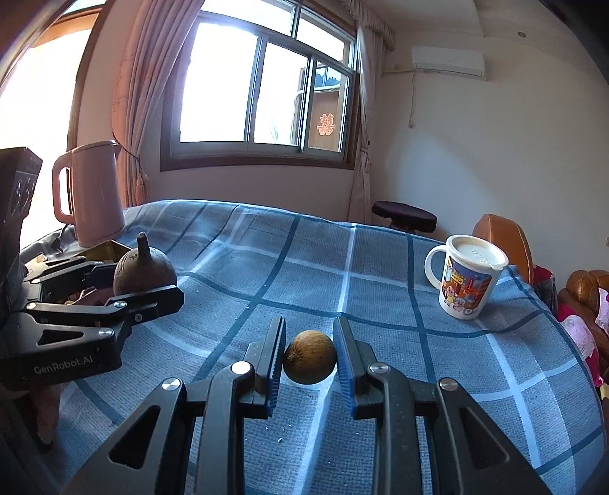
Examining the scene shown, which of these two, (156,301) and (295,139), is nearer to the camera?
(156,301)

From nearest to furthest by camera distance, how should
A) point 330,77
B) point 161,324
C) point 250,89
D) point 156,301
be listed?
point 156,301 → point 161,324 → point 250,89 → point 330,77

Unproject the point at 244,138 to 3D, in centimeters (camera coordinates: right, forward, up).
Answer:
(-41.8, 136.6, 82.4)

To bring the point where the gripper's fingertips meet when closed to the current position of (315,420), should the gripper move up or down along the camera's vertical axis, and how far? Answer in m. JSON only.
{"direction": "down", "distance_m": 0.078}

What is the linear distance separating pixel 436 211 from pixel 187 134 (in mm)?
2224

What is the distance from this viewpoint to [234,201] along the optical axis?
140.9cm

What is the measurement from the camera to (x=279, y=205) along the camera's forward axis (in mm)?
1709

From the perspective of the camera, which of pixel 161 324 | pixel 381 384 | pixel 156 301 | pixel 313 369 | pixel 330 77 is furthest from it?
pixel 330 77

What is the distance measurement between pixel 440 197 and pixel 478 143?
0.707 m

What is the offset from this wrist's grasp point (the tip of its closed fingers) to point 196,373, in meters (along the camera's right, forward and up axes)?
(-0.096, 0.039, -0.059)

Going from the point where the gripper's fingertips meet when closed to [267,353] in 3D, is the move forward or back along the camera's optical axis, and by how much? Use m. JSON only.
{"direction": "back", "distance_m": 0.042}

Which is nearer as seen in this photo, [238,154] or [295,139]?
[238,154]

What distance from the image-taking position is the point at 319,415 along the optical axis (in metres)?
0.146

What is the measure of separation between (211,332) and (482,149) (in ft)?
7.992

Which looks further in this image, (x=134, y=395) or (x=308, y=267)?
(x=308, y=267)

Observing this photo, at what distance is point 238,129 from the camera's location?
1325 mm

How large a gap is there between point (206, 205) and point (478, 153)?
7.556ft

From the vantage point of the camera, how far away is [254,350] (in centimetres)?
9.1

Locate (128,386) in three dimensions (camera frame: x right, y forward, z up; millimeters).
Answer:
(-151, 132, -105)

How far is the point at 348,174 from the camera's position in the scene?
2199mm

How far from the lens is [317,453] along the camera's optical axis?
0.117 metres

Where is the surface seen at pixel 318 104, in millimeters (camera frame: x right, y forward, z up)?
(100, 1741, 1402)

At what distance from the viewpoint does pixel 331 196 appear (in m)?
2.140

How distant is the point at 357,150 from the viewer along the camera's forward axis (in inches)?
84.80

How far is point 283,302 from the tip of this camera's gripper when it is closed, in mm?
152

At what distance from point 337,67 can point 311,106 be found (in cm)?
57.4

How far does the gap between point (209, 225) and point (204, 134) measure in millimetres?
1121
